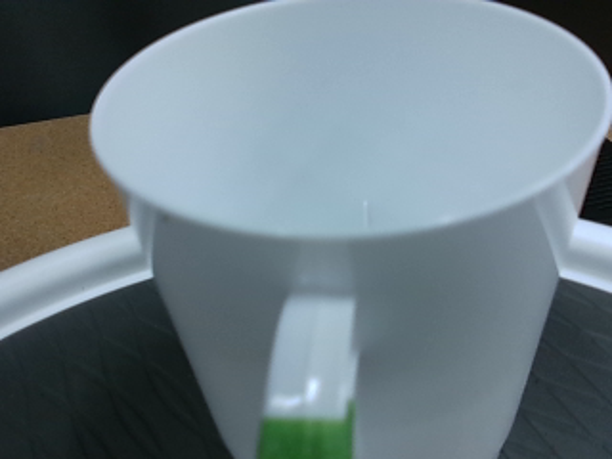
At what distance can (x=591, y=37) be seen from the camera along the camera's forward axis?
1.464 ft

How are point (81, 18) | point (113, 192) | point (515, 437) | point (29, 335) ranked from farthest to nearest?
1. point (81, 18)
2. point (113, 192)
3. point (29, 335)
4. point (515, 437)

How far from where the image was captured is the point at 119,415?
13.4 cm

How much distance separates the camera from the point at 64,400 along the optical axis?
13.9cm

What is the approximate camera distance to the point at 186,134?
107mm

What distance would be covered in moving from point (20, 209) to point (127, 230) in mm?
413

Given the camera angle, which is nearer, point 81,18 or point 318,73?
point 318,73

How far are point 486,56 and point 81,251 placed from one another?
121mm

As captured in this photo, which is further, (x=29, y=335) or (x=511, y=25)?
(x=29, y=335)

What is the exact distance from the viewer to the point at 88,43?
64.8 centimetres

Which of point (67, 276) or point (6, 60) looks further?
point (6, 60)

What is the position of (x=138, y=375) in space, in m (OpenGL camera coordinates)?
(-0.043, -0.036, -0.143)

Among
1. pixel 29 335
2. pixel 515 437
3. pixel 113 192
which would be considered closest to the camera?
pixel 515 437

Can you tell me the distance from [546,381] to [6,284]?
5.52 inches

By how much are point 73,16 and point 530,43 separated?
2.096 feet

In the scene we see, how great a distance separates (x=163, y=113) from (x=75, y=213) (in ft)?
1.500

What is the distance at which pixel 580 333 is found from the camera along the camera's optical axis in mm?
150

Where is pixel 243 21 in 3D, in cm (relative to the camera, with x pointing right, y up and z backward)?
(-1.3, 3.8, -10.8)

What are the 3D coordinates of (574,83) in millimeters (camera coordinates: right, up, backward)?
(40, 22, -90)

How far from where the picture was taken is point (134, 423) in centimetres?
13.2

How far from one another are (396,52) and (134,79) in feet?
0.166

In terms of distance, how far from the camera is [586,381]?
0.140 m

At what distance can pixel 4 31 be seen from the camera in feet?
2.044
